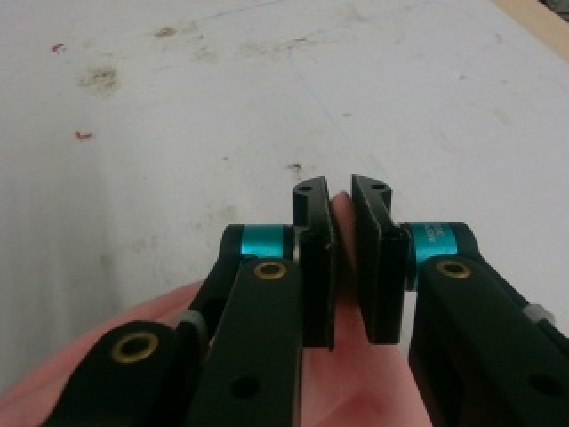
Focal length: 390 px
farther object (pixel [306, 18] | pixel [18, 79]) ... Pixel [306, 18].
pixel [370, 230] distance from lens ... 0.092 metres.
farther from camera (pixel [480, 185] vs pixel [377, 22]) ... Pixel [377, 22].
